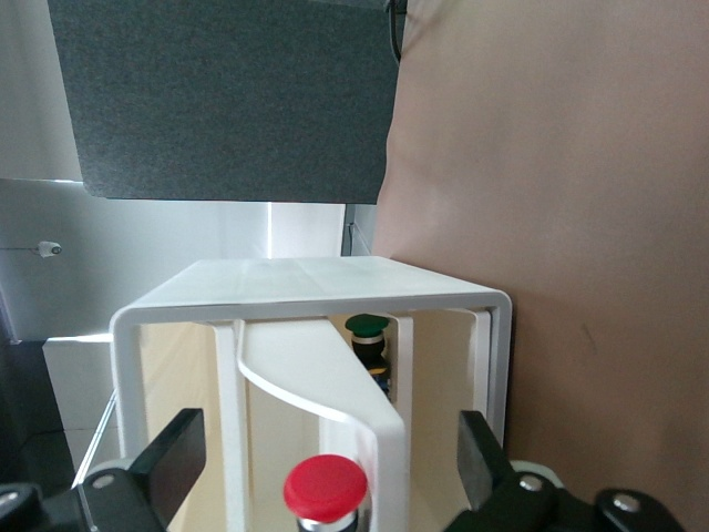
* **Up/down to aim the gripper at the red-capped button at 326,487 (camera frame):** Down
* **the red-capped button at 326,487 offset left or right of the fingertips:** 0.3 centimeters left
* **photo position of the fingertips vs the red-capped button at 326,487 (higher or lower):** Higher
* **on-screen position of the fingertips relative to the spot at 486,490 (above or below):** Above
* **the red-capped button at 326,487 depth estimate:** 18.4 centimeters
